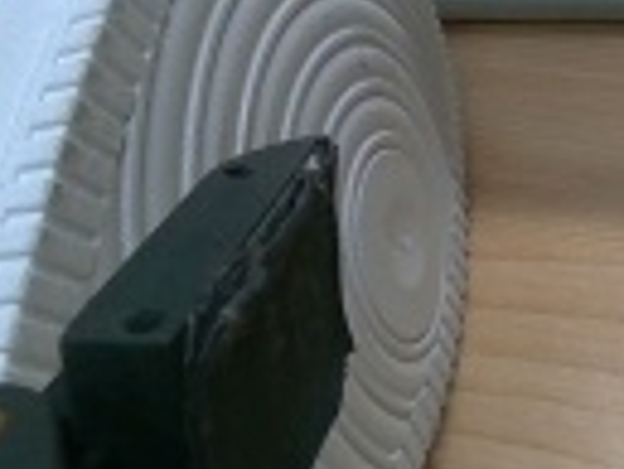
The distance between the camera and the point at [447, 84] comes out to 23.2 cm.
Of the point at [84, 418] and the point at [481, 65], the lower depth value goes to the point at [84, 418].
A string stretched from the point at [70, 447] to the point at [84, 418] would measure 0.2 cm.
Between the point at [365, 437] and the point at [79, 249], the greater distance from the camera belongs to the point at [365, 437].
Of the point at [70, 447] and the point at [597, 389], the one farther from the camera is the point at [597, 389].
The 3D distance between the point at [365, 437] and the point at [597, 389] comes to 4.5 cm.
